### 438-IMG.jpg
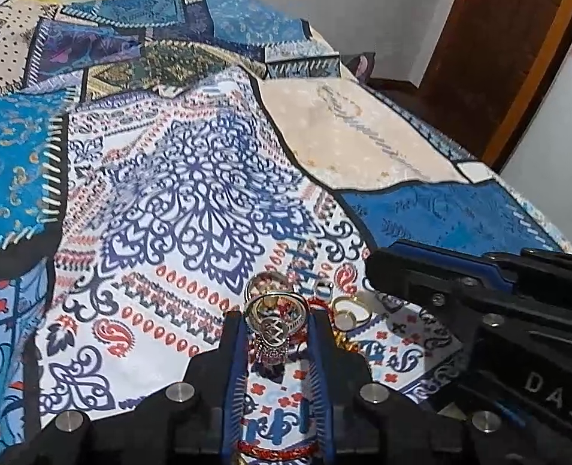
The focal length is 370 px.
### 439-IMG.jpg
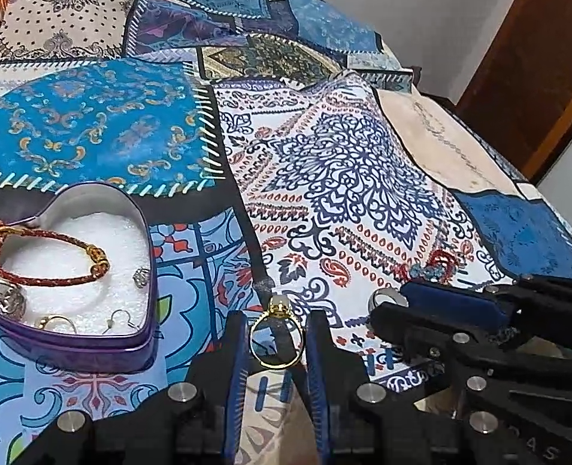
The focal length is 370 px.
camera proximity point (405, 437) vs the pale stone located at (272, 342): point (405, 437)
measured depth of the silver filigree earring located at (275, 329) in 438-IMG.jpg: 13.2 cm
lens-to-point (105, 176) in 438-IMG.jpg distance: 21.8 cm
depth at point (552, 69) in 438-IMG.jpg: 84.9 cm
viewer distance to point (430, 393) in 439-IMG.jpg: 13.6 cm
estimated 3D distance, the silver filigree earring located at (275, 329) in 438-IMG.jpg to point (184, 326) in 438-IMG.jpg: 3.7 cm
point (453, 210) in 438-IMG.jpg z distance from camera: 23.7 cm
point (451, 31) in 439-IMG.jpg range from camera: 173.2 cm
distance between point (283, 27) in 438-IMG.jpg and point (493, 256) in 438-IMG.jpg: 67.6 cm
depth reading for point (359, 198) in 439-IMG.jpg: 22.1 cm
